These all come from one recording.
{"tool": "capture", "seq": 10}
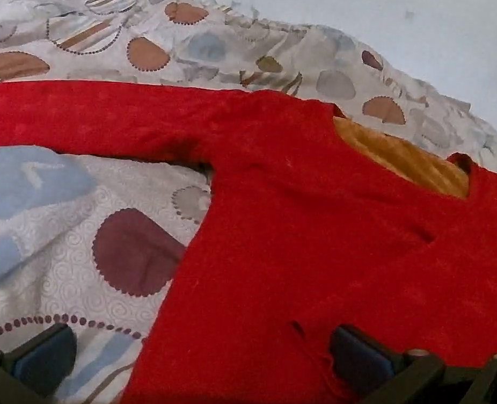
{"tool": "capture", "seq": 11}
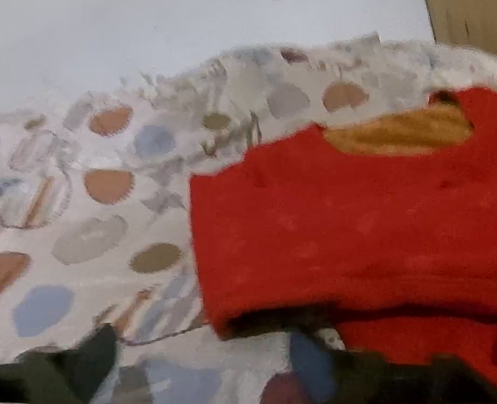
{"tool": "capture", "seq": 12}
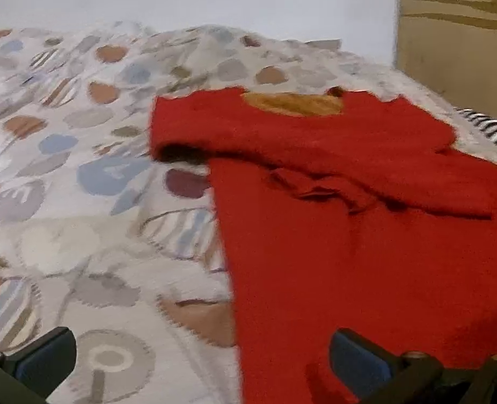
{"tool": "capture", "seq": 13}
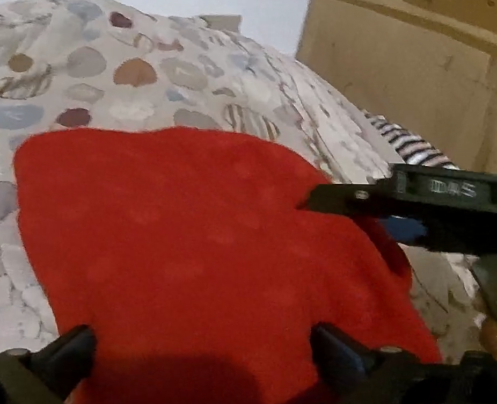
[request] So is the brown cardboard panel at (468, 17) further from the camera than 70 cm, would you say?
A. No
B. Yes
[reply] B
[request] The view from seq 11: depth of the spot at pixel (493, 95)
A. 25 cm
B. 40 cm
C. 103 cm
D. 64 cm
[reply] B
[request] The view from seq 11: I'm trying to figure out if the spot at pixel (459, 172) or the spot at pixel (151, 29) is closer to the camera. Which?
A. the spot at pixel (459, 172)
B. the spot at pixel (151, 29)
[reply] A
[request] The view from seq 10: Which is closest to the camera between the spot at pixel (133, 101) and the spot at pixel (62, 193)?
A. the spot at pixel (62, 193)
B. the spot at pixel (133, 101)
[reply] A
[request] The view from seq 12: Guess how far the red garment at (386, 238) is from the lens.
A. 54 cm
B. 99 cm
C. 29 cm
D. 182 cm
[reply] C
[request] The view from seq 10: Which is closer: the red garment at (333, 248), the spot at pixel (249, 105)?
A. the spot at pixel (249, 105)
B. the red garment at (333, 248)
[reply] B
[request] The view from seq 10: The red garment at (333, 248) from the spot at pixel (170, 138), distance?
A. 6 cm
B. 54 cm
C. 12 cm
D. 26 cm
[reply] C
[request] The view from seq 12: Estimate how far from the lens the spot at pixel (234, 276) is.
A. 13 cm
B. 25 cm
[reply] B
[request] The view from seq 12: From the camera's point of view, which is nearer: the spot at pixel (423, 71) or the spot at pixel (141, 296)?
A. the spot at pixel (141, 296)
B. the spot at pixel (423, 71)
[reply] A
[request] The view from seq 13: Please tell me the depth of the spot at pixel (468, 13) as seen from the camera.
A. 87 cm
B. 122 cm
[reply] A
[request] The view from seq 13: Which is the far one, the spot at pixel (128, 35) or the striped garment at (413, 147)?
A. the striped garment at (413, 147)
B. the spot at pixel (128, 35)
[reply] A
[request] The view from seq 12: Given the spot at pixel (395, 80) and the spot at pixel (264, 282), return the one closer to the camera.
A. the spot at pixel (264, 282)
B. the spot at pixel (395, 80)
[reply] A
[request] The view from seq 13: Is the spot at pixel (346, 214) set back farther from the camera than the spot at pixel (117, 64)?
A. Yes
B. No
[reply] B
